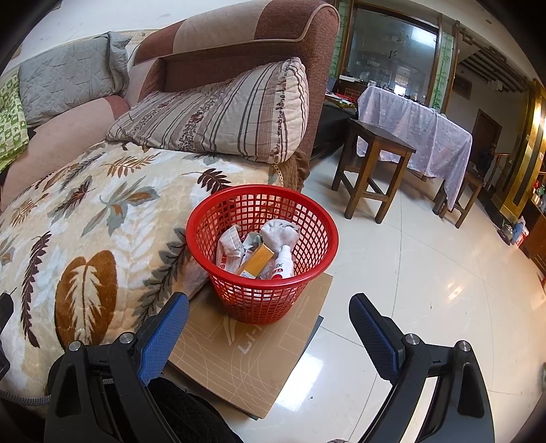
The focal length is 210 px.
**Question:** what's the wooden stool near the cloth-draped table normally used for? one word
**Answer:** Sitting

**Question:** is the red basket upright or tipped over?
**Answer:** upright, open at the top

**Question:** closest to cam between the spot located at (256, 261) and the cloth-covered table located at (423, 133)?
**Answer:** spot located at (256, 261)

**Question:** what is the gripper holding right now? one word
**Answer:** Nothing

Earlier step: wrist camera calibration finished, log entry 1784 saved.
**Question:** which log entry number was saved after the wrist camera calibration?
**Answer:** Log entry 1784 was saved.

